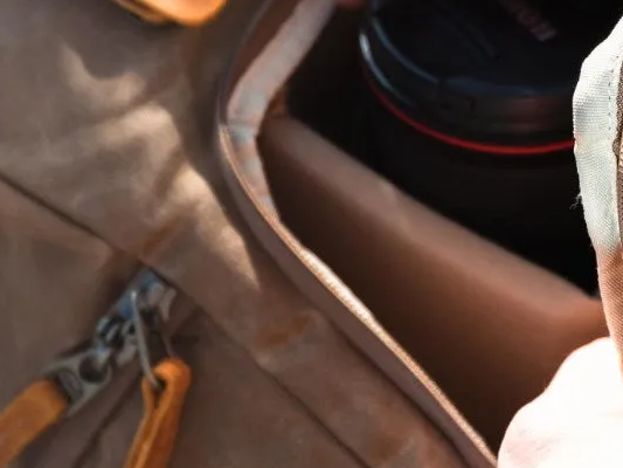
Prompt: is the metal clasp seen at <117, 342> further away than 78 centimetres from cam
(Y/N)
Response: N

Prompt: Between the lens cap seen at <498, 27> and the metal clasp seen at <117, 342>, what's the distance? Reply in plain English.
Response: The distance from the lens cap seen at <498, 27> to the metal clasp seen at <117, 342> is 13.9 centimetres.

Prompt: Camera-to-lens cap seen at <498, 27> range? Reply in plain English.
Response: The depth of the lens cap seen at <498, 27> is 63.3 centimetres.

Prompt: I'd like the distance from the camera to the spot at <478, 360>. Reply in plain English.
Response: From the viewpoint of this photo, the spot at <478, 360> is 61.4 centimetres away.

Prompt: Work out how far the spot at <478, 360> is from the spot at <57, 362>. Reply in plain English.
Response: The 3D distance between the spot at <478, 360> and the spot at <57, 362> comes to 11.7 centimetres.

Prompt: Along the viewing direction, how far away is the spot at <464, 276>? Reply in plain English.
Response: From the lens, the spot at <464, 276> is about 59.2 centimetres away.

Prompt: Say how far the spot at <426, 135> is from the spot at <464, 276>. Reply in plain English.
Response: Measured in 3D, the distance from the spot at <426, 135> to the spot at <464, 276> is 4.6 centimetres.

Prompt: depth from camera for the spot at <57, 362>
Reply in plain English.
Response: In this image, the depth of the spot at <57, 362> is roughly 59.3 centimetres.

